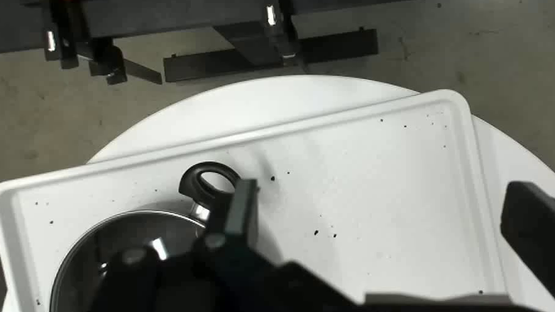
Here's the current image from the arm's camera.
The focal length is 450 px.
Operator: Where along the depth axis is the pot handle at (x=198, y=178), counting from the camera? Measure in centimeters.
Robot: 50.7 cm.
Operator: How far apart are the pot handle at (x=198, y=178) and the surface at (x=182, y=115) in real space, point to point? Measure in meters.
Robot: About 0.141 m.
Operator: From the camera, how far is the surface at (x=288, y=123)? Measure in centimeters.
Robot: I'd say 58.3 cm.
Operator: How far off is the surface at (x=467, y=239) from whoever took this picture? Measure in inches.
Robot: Depth: 22.6 in.
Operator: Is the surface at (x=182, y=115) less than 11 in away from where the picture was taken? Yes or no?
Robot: No.
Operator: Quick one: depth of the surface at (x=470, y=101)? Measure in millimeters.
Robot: Approximately 1297 mm.
